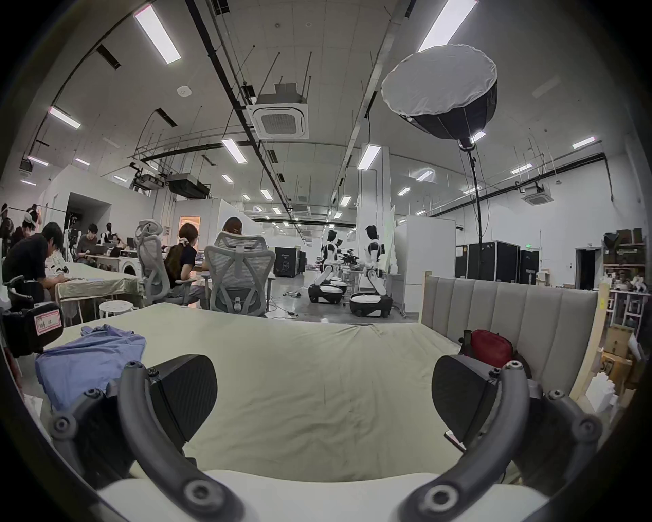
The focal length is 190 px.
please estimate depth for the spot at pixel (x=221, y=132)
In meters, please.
3.60
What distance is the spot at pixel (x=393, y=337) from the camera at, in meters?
0.97
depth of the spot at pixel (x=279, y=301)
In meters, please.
3.69
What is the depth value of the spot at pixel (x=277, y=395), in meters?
0.46
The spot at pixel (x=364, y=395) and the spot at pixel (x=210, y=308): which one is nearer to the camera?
spot at pixel (x=364, y=395)
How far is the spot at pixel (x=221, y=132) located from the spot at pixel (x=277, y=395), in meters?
5.33
